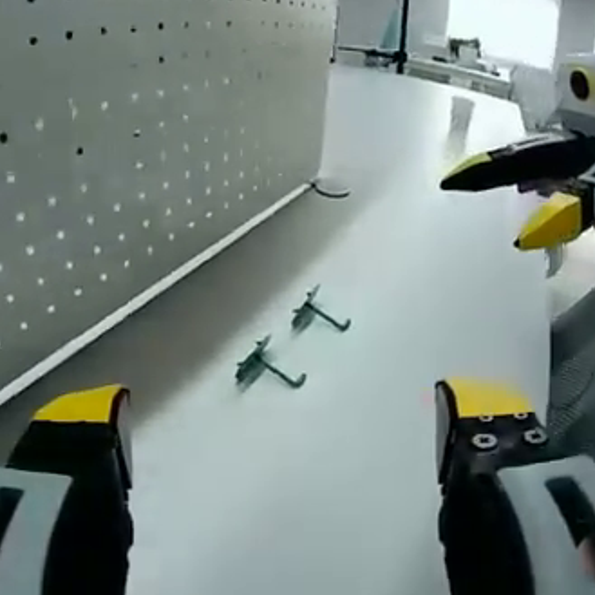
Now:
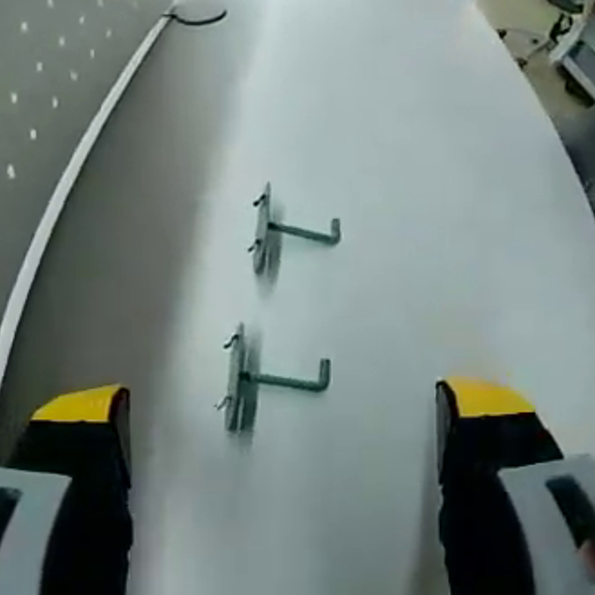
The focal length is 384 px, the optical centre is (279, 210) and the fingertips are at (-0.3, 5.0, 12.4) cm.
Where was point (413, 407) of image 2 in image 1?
[361, 418]
